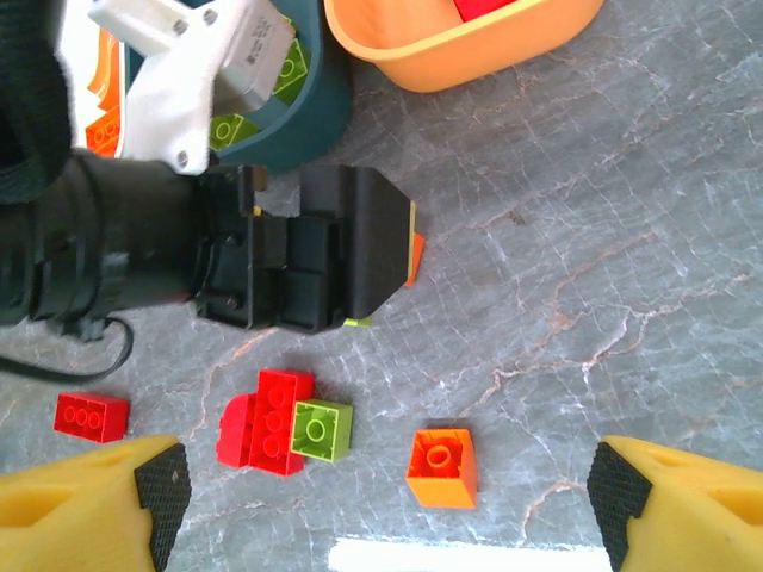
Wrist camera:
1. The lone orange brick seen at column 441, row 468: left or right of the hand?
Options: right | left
right
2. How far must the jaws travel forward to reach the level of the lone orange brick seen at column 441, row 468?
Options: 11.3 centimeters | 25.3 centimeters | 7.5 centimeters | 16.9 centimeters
11.3 centimeters
